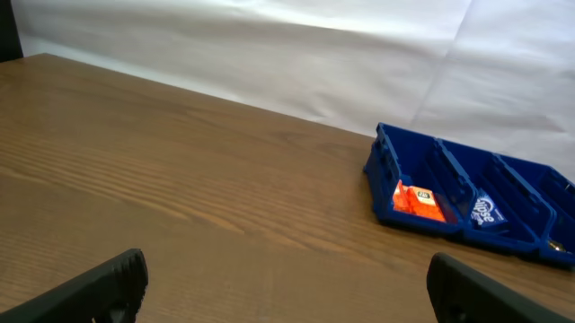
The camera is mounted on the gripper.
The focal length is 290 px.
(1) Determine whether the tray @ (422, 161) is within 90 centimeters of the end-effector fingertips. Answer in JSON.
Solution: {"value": true}
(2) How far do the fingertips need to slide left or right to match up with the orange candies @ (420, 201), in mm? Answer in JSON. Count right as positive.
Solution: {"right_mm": 168}
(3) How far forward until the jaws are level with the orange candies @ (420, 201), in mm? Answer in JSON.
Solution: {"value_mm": 263}
